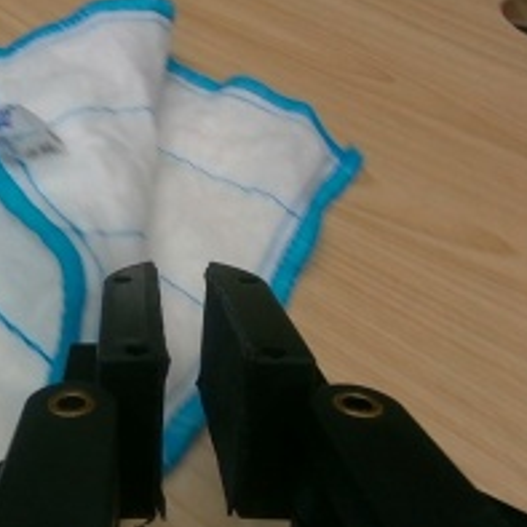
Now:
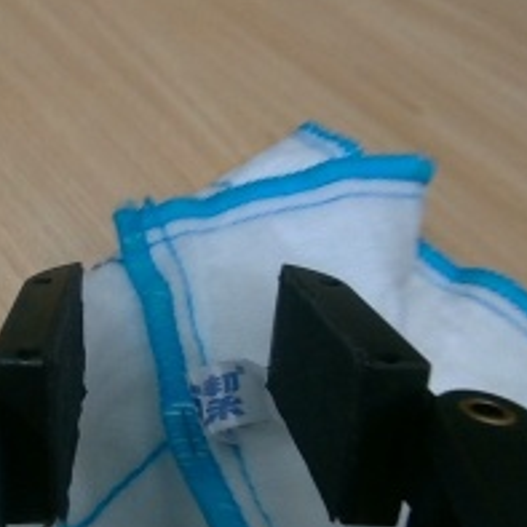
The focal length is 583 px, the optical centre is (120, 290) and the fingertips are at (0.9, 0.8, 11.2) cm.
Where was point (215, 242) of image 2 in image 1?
[11, 67]
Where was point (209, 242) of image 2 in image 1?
[7, 68]
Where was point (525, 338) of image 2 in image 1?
[260, 110]
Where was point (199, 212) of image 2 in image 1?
out of view
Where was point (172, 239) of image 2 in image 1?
out of view
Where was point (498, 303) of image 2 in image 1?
[242, 94]
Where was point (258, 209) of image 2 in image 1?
[39, 43]
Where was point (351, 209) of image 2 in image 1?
[104, 30]
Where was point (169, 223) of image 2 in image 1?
out of view
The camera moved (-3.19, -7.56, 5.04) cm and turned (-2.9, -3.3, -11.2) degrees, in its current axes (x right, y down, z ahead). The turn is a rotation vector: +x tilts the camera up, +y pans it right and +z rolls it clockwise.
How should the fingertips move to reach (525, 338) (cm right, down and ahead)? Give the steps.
In image 1: (260, 110)
Lens distortion: small
With the camera's turn undone = (260, 110) rotated by (2.9, 3.3, 11.2) degrees = (335, 109)
Parallax in y = 109 - 338 = -229 px
Pixels from centre = 109 - 290 = -181 px
Depth = (focal length · move down - pixels from centre · move ahead) / parallax = (583 · (-7.56) - (-181) · 5.04) / (-229) = (-4407.48 - (-912.24)) / (-229) = -3495.24 / (-229) = 15.3 cm
Right of the camera ≈ 10.8 cm
Down from the camera ≈ 1.3 cm
From the fingertips = (right, down, depth) - fingertips = (10.8, 1.3, 15.3) - (0.9, 0.8, 11.2) = (9.9, 0.5, 4.1) cm
Would closing now pinch that exact spot? no
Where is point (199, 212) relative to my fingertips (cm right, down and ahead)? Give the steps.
In image 1: out of view, so can't triangulate
Depth by eye ≈ 16.2 cm
Right of the camera = (x - centre x) · depth / focal length = (199 - 120) · 16.2 / 583 = 2.2 cm
Down from the camera = (y - centre y) · depth / focal length = (212 - 290) · 16.2 / 583 = -2.2 cm
From the fingertips = (right, down, depth) - fingertips = (2.2, -2.2, 16.2) - (0.9, 0.8, 11.2) = (1.3, -3.0, 5.0) cm
Would closing now pinch that exact spot? no
